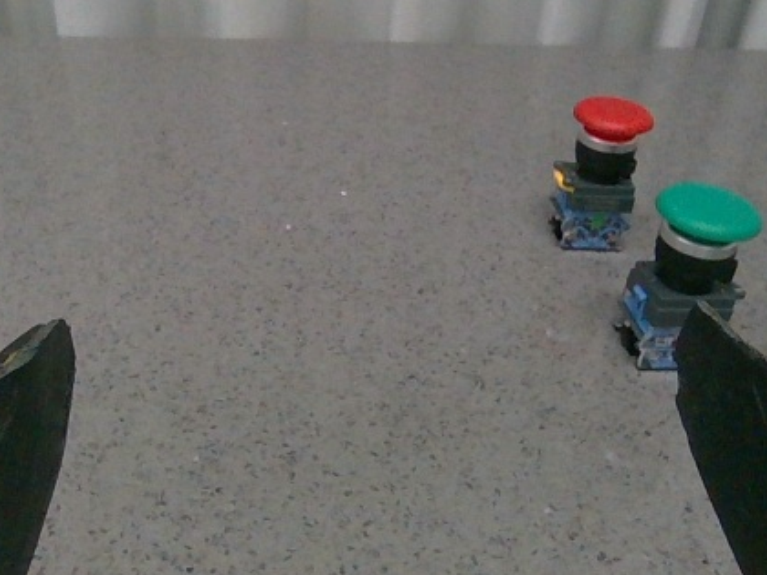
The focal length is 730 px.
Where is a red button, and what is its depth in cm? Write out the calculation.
Position in the image: (614, 119)
Endpoints: (577, 119), (652, 119)
Apparent size = 652 - 577 = 75 px
True size ≈ 3.6 cm
Depth = focal length * true size / apparent size = 730 * 3.6 / 75 = 35.0 cm
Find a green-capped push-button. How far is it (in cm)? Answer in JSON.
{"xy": [703, 210], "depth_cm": 28.3}
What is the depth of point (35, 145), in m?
0.491
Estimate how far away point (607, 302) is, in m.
0.350
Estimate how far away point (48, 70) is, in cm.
61.9
